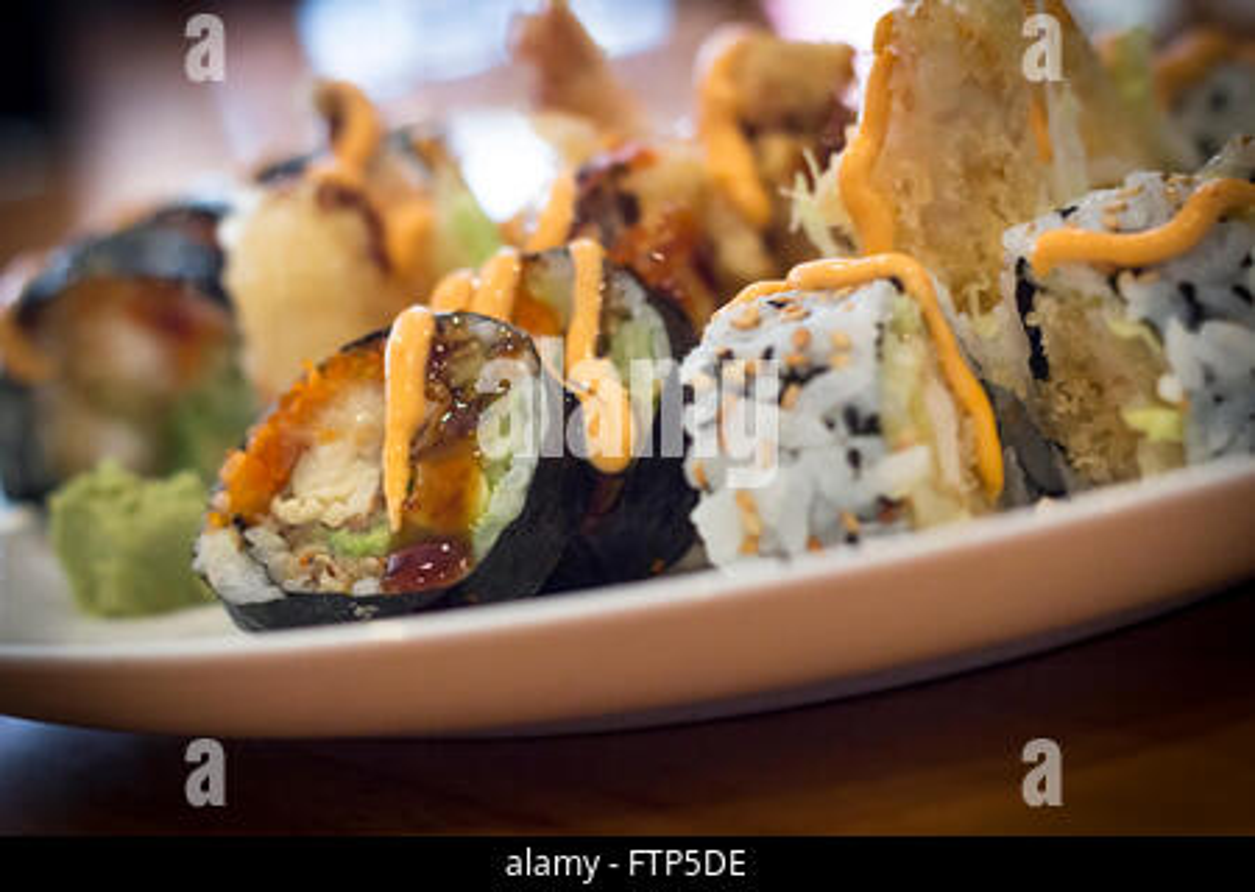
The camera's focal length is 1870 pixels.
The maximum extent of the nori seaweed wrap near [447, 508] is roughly 1.9 inches.
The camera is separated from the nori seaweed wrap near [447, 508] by 8.6 inches.
